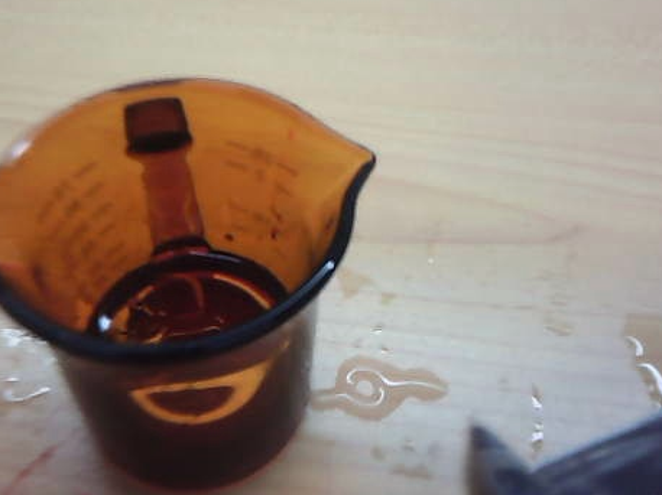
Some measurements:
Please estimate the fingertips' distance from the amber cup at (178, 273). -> about 0.060 metres
